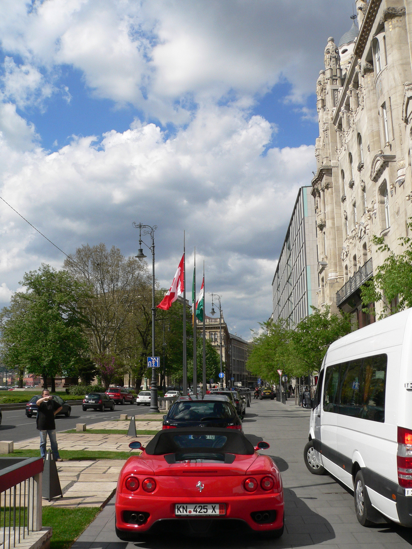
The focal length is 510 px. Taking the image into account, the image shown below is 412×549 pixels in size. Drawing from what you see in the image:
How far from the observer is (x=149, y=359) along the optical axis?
29.4 m

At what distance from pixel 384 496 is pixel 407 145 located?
21.3m

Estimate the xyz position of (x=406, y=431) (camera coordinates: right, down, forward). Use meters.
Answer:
(1.97, 1.55, 5.02)

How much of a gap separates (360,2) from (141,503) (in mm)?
39568

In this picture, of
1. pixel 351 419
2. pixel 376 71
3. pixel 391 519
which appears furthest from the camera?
pixel 376 71

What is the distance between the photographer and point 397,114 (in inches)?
993

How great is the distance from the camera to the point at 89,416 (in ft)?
97.8

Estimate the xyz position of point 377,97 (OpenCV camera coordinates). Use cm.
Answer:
(976, -1003, 2900)

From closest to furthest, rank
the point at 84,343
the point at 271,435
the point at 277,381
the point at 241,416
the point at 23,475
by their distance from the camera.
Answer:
the point at 23,475, the point at 241,416, the point at 271,435, the point at 84,343, the point at 277,381

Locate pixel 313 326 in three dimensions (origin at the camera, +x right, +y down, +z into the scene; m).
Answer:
(6.52, 3.15, 30.92)

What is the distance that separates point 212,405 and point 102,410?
1120 inches

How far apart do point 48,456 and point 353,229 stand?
32.3 metres

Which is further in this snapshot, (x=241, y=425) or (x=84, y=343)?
(x=84, y=343)

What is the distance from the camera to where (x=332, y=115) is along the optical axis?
46.8m

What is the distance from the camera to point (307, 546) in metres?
5.41

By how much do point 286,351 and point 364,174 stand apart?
1762 cm

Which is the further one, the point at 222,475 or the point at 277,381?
the point at 277,381

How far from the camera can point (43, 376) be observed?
168 feet

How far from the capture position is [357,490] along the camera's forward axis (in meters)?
6.47

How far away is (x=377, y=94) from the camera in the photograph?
28750 millimetres

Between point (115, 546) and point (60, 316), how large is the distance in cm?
4829

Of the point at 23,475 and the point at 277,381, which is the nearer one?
the point at 23,475

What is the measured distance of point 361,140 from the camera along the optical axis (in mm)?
34438
